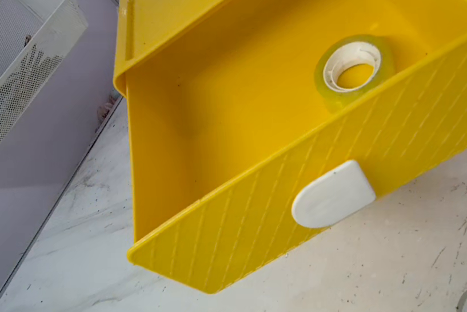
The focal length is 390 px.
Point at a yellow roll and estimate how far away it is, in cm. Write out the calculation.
Location: (356, 50)
Endpoints: (317, 89), (389, 44)
Span in the image = √((389 - 317)² + (89 - 44)²) = 85 px
Actual span ≈ 4.9 cm
Depth = focal length × actual span / span in the image = 390 × 4.9 / 85 = 22.5 cm
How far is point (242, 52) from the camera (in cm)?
31.4
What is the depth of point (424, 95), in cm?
15.8
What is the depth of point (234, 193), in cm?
16.5
